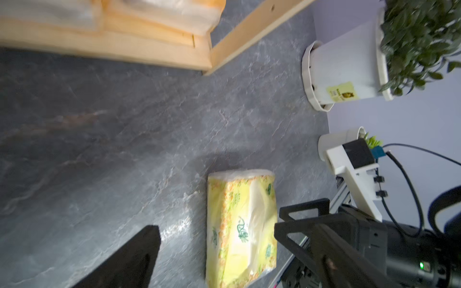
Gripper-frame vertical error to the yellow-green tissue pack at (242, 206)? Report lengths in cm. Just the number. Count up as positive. -6.0
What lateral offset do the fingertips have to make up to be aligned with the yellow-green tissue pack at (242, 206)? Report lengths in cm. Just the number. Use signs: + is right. 1.2
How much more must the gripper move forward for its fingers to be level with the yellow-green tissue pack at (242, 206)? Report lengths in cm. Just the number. 7.4
